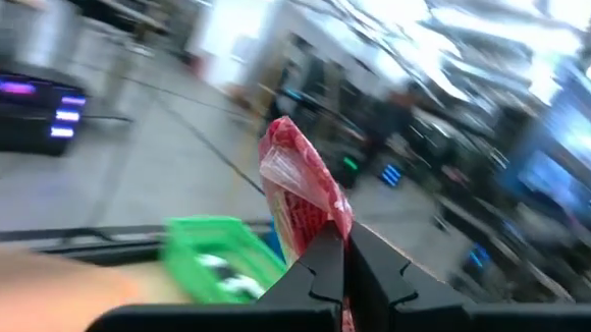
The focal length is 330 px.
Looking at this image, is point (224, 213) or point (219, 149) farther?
point (219, 149)

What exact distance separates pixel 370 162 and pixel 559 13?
2.71 meters

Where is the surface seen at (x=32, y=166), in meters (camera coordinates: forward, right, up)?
(1.866, -1.451, -0.004)

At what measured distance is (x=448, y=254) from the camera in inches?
154.26

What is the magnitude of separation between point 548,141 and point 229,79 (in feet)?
16.54

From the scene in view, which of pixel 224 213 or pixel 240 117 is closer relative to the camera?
pixel 224 213

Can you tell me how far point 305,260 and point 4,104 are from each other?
93.12 inches

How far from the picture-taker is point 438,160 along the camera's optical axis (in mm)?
4563

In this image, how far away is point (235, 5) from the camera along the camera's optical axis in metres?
5.23

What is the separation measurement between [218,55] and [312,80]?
1.72m

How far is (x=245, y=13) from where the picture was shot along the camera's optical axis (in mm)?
5237

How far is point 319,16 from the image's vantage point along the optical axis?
4.85m

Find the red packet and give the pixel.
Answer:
(322, 227)

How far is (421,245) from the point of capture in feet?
12.45

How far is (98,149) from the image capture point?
2429mm

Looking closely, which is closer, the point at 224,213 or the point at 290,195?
the point at 290,195

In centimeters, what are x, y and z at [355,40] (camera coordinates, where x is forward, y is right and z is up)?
(471.7, 85.5, 179.4)

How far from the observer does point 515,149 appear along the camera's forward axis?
1008mm
